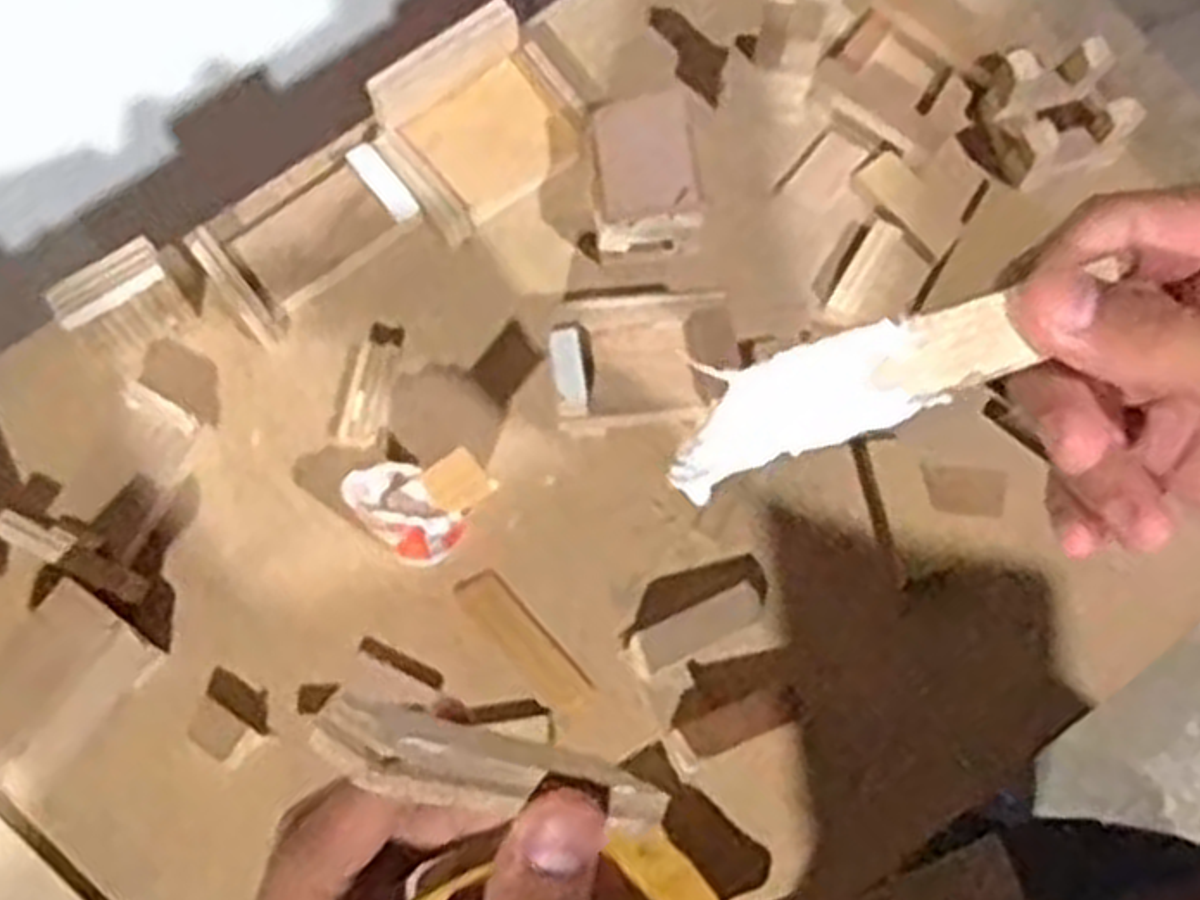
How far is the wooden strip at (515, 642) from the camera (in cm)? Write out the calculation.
Edges: (468, 577), (582, 709)
Physical span ~ 9.5 cm
Apparent span = sqrt((582 - 468)**2 + (709 - 577)**2) = 174 px
Focal length ~ 1360 px
Distance = focal length * physical span / apparent span = 1360 * 9.5 / 174 = 74.3 cm
